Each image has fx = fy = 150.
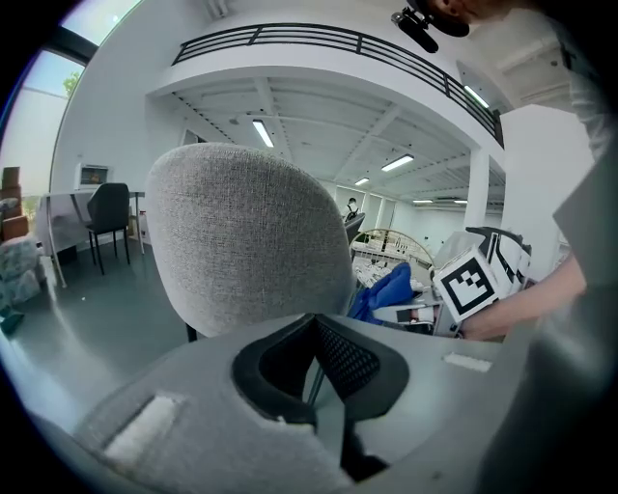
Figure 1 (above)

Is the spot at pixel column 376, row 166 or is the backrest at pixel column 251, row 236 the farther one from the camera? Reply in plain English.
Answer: Probably the spot at pixel column 376, row 166.
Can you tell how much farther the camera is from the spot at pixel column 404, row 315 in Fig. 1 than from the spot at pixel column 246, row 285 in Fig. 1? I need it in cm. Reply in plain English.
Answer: 3.9 cm.
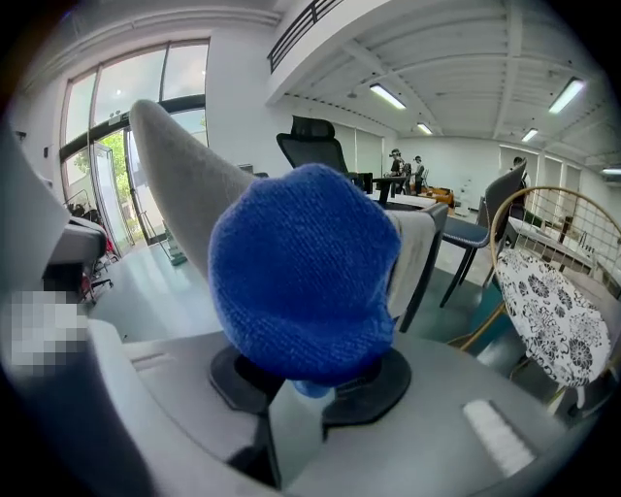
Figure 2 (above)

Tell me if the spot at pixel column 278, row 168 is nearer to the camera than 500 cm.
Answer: yes
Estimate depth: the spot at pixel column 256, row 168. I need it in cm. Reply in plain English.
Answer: Its depth is about 269.6 cm.
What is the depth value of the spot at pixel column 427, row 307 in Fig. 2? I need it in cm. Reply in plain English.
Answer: It's about 70.3 cm away.
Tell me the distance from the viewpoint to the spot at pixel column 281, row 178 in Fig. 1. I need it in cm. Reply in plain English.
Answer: I'd say 10.9 cm.
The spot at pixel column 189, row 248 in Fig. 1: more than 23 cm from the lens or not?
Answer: no
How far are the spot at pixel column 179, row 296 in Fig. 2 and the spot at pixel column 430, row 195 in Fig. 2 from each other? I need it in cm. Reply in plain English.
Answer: Estimated: 526.6 cm.
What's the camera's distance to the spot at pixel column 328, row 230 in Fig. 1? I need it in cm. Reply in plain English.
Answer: About 14.9 cm.
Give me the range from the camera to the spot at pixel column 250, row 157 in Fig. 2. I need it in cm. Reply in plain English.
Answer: The depth is 254.7 cm.
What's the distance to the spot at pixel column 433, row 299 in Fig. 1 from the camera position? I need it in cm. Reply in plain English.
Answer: It's 16.1 cm away.
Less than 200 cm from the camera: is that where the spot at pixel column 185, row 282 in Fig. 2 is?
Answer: yes
